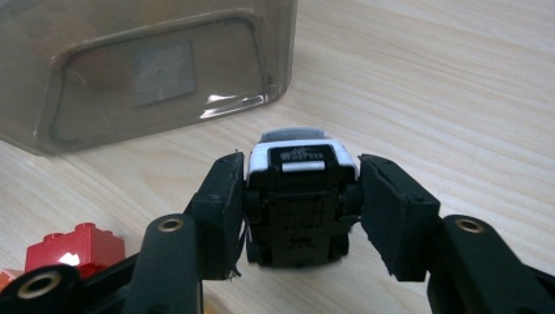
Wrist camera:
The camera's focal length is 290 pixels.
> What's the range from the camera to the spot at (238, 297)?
Estimated at 15.1cm.
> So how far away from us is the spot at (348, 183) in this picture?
Its depth is about 9.4cm.
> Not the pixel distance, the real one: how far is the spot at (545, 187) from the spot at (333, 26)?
Just about 19.3cm.
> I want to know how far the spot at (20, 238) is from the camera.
About 17.5cm.
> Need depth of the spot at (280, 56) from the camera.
Roughly 22.1cm.
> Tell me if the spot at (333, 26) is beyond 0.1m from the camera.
Yep
